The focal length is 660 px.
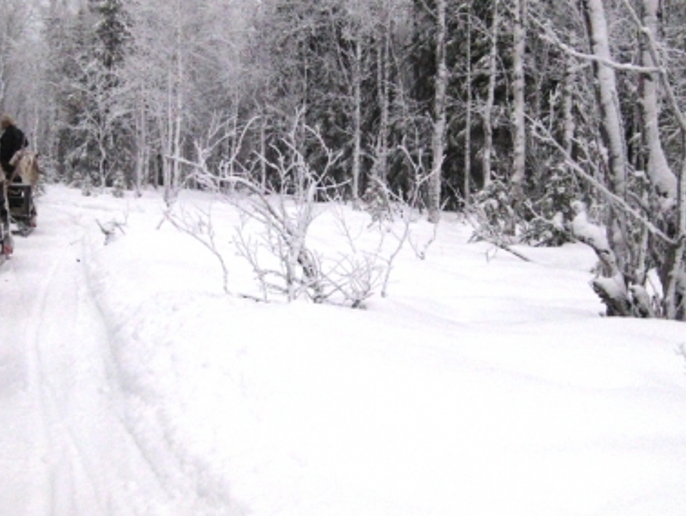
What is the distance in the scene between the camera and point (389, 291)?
7.42m

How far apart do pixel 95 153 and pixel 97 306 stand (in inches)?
1171

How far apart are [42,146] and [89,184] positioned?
55.1 feet

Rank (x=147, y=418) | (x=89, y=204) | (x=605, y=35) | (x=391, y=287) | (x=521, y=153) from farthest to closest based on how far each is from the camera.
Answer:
1. (x=89, y=204)
2. (x=521, y=153)
3. (x=391, y=287)
4. (x=605, y=35)
5. (x=147, y=418)

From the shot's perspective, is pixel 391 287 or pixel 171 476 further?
pixel 391 287

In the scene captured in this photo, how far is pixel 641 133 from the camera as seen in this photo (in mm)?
6505

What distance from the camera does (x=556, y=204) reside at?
50.5ft

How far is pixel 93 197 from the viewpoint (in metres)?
28.4

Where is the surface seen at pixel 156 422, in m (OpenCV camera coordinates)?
(-1.16, 1.02, 4.11)

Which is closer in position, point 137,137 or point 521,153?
point 521,153

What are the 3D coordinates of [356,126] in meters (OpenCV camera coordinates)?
(0.48, -4.97, 24.74)

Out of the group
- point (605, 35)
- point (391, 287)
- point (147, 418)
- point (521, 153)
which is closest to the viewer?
point (147, 418)

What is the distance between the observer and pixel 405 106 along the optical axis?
26220 mm

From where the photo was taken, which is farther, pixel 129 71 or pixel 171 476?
pixel 129 71

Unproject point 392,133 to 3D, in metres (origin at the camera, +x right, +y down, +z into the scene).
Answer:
(2.12, -5.42, 28.70)

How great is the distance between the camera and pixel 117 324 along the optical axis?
20.6 ft

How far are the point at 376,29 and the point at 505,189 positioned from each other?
11.4 metres

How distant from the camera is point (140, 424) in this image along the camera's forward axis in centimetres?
417

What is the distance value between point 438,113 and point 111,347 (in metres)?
14.6

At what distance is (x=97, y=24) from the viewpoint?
3311cm

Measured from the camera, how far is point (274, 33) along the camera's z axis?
29258 millimetres

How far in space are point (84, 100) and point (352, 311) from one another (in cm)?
3418

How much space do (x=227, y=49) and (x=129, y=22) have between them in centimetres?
553
